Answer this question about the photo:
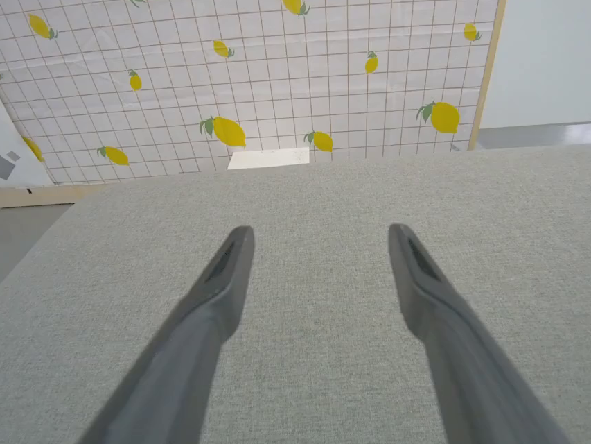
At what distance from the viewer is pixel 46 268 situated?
347 millimetres

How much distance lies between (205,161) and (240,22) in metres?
0.396

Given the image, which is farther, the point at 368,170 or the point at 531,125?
the point at 531,125

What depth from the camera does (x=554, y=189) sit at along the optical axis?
34.0 centimetres

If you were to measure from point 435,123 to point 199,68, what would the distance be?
0.646m

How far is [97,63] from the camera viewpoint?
2.749 ft

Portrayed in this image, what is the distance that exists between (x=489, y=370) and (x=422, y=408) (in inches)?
6.42

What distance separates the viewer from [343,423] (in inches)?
7.74

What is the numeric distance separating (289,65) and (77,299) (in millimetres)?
727

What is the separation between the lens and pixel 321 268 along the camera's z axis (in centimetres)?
28.6

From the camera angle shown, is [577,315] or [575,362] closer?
[575,362]

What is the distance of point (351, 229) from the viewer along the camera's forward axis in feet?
1.051

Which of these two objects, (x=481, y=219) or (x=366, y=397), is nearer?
(x=366, y=397)

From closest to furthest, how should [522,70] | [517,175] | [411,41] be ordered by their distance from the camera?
[517,175] → [411,41] → [522,70]

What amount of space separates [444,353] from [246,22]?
87.3 cm

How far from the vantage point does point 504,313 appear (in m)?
0.233

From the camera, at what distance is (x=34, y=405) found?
22.8cm

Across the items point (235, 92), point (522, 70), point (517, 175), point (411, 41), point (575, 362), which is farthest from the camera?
point (522, 70)

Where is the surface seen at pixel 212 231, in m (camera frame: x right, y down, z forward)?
(-0.084, 0.009, 0.346)

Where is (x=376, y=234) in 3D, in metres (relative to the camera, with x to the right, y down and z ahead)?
(0.075, 0.011, 0.310)

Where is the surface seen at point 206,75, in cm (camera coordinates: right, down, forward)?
(-22.8, -37.4, 85.4)

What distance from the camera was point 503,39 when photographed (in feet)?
3.068

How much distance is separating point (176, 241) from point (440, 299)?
1.005 feet
